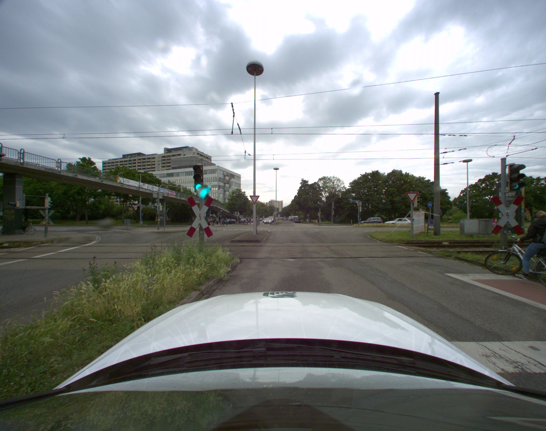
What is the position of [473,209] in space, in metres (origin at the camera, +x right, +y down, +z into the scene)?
(50.28, -1.25, 52.21)

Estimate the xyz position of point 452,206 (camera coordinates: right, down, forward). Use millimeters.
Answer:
(43082, -1873, 49958)

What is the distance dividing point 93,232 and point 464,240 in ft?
110

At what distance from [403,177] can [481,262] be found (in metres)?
52.4

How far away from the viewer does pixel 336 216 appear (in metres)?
61.2

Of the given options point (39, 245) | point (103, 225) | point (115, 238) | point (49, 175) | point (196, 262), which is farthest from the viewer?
point (103, 225)

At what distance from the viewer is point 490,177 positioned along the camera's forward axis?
51702 mm

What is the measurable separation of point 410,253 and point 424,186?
176ft

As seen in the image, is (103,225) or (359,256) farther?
(103,225)

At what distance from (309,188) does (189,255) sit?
208ft

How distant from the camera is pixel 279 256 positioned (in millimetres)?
8332

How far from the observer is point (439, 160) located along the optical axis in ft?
50.9

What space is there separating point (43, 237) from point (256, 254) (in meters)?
19.3

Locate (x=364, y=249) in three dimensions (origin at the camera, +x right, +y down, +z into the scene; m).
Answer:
(4.25, 1.71, 9.96)

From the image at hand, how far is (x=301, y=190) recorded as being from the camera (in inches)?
2704

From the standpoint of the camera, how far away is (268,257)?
26.7 feet

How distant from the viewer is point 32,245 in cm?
1265

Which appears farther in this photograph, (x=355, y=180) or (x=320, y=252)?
(x=355, y=180)

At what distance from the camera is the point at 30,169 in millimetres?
17192

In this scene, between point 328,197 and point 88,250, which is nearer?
point 88,250

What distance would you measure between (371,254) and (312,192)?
57.9 meters

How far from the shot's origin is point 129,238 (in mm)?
15651

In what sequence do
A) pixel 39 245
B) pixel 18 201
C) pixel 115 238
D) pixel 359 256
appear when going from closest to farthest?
pixel 359 256 < pixel 39 245 < pixel 115 238 < pixel 18 201
